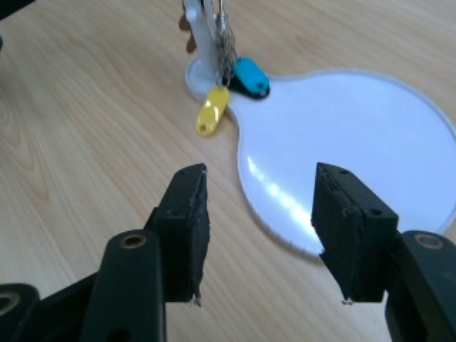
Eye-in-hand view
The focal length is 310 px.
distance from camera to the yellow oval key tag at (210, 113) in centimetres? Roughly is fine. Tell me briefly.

28 cm or so.

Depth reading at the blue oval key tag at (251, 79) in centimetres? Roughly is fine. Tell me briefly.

Estimated at 28 cm.

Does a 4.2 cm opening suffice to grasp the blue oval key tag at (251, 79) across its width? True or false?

true

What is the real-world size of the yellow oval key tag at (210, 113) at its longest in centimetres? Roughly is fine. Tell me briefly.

around 5 cm

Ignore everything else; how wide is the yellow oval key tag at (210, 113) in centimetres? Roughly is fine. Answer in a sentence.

I'd put it at 2 cm.

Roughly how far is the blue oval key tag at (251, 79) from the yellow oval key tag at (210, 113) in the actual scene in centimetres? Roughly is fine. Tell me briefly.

Approximately 5 cm.

